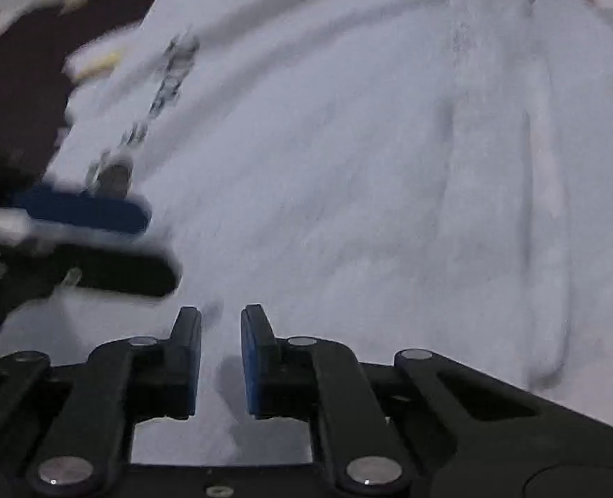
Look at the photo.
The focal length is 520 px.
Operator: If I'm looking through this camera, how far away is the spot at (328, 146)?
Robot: 24.4 cm.
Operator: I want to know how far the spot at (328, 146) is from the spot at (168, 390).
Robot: 17.5 cm.
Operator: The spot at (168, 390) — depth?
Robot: 8.9 cm.
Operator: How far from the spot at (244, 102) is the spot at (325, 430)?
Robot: 23.0 cm.
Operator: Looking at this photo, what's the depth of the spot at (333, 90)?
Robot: 26.1 cm.
